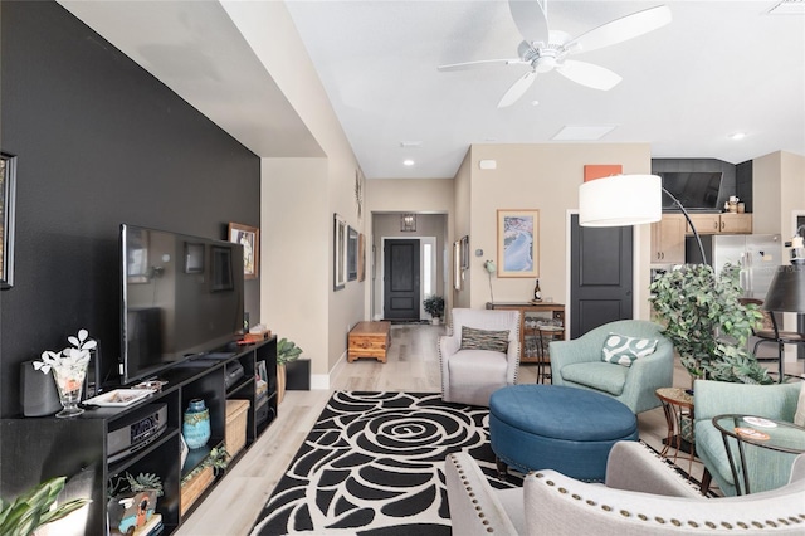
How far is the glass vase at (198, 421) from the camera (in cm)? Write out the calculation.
Edges: (196, 398), (196, 450)
Real size ≈ 29.2 cm
Size in pixels = 450 - 398 = 52 px
Focal length ≈ 380 px
Distance = focal length · real size / size in pixels = 380 · 29.2 / 52 = 213.4 cm
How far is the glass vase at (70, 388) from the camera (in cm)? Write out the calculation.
Edges: (70, 362), (70, 417)
Real size ≈ 20.4 cm
Size in pixels = 417 - 362 = 55 px
Distance = focal length · real size / size in pixels = 380 · 20.4 / 55 = 140.9 cm
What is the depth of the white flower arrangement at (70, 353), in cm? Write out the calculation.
Edges: (41, 371), (93, 338)
Real size ≈ 23.2 cm
Size in pixels = √((93 - 41)² + (371 - 338)²) = 62 px
Distance = focal length · real size / size in pixels = 380 · 23.2 / 62 = 142.2 cm
